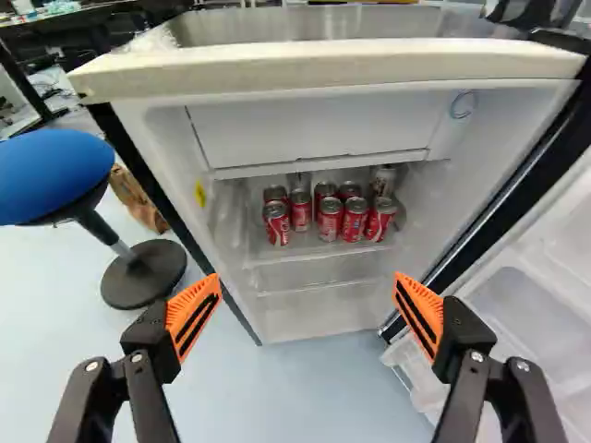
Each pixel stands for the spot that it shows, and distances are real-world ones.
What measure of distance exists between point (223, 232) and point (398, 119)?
0.321 meters

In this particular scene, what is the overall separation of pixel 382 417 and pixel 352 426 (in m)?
0.093

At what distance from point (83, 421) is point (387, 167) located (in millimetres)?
540

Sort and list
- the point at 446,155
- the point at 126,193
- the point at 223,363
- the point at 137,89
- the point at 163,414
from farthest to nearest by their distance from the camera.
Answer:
the point at 126,193 → the point at 223,363 → the point at 446,155 → the point at 137,89 → the point at 163,414

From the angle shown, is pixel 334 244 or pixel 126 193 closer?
pixel 334 244

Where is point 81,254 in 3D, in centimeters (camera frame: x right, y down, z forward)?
(-104.1, 11.0, 100.3)

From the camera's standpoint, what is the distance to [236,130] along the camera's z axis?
27.6 centimetres

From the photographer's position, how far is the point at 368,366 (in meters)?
0.709

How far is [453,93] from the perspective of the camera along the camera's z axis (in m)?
0.280

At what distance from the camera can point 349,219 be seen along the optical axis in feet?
1.593

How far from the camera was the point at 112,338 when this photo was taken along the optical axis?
766mm

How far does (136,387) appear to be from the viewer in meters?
0.091

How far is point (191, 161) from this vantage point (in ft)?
0.902

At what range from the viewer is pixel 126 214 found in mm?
1165

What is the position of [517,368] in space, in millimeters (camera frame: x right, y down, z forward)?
(97, 63, 97)

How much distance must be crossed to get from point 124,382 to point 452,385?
15.0cm

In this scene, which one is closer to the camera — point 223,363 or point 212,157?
point 212,157

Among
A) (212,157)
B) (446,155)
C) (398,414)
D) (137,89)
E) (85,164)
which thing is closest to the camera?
(137,89)

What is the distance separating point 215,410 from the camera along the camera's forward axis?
63.9 cm

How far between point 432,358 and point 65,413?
171 mm

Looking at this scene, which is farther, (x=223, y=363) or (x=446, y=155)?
(x=223, y=363)

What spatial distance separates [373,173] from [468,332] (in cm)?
44.3

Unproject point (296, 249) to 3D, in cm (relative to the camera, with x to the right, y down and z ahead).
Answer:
(-2.0, 4.6, 52.7)
